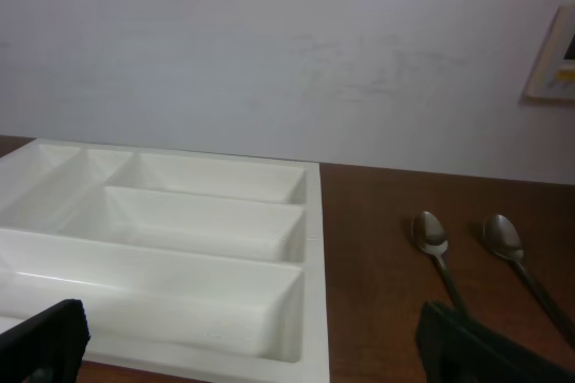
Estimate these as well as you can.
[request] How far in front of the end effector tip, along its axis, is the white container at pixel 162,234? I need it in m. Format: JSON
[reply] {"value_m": 0.285}
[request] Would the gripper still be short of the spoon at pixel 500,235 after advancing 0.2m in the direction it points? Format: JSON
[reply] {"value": true}
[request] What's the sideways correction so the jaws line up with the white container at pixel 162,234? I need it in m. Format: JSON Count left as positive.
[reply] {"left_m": 0.106}
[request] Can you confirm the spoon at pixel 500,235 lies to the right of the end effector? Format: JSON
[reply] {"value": true}
